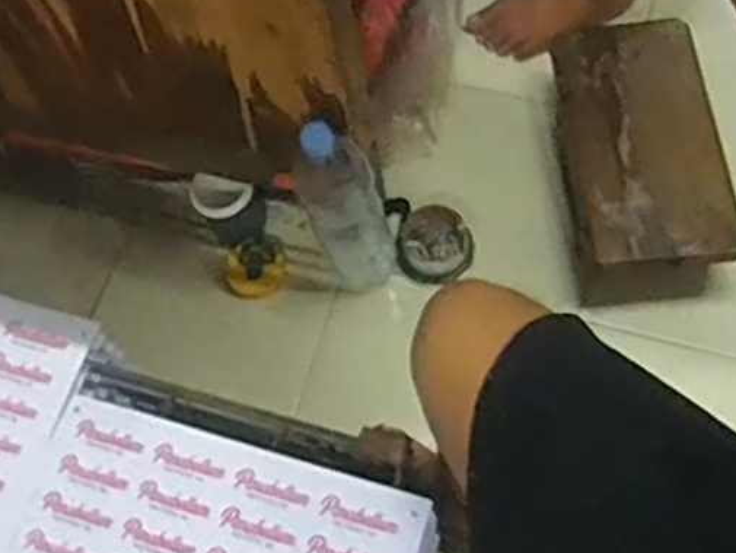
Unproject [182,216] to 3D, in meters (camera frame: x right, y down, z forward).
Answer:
(-0.243, -0.080, 1.256)

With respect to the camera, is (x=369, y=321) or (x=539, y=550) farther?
(x=369, y=321)

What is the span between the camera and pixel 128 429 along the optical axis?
817 millimetres

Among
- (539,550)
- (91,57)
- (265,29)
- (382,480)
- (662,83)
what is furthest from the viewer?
(662,83)

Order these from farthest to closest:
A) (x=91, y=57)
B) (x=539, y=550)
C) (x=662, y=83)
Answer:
1. (x=662, y=83)
2. (x=91, y=57)
3. (x=539, y=550)

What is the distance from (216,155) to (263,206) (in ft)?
0.466

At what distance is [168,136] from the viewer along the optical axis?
1.120 metres

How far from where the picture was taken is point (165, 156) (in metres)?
1.142

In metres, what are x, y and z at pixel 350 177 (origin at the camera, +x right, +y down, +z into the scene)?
(-0.018, -0.106, 1.011)

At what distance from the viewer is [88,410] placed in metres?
0.832

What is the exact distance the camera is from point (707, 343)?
3.806ft

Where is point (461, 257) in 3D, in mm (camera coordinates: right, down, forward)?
(119, -25, 1205)

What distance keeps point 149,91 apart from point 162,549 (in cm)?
50.2

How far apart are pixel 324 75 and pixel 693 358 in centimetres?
58.7

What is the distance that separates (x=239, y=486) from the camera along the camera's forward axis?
78.4 cm

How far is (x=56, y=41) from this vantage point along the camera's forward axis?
3.291ft

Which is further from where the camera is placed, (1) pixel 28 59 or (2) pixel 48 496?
(1) pixel 28 59

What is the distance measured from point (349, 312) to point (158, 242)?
0.268 metres

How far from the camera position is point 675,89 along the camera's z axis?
3.846 ft

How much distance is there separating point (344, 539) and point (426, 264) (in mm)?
516

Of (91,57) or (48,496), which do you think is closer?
(48,496)

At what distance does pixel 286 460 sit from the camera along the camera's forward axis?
78.5 centimetres

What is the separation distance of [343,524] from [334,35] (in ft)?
1.410
